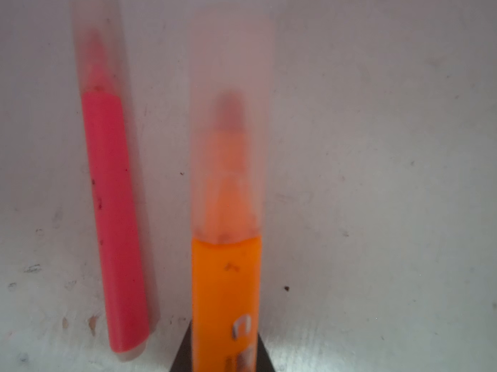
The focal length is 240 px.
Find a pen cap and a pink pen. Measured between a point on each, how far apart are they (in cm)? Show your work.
Pen cap: pixel (96, 33), depth: about 9.9 cm
Pink pen: pixel (99, 64), depth: about 9.3 cm
Gap in the image plane: about 1.6 cm
Depth gap = 9.9 - 9.3 = 0.6 cm
Distance = sqrt(gap in the image plane^2 + depth gap^2) = sqrt(1.6^2 + 0.6^2) = 1.7 cm
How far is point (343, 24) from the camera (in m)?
0.10
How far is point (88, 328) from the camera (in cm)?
10.5
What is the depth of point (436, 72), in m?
0.10
